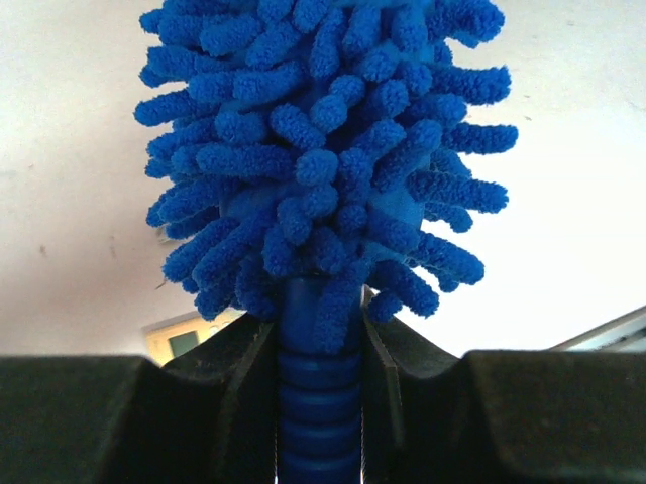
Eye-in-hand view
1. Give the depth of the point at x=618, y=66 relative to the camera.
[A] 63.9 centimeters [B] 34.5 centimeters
[B] 34.5 centimeters
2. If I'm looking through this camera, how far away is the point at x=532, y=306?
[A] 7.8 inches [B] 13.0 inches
[B] 13.0 inches
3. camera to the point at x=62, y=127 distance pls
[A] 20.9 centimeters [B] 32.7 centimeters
[B] 32.7 centimeters
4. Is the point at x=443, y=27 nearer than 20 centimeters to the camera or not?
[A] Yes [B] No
[A] Yes
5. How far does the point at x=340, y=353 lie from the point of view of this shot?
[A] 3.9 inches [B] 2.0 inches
[A] 3.9 inches
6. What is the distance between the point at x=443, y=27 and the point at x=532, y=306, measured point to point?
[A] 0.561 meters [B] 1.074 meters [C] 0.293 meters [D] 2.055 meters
[C] 0.293 meters
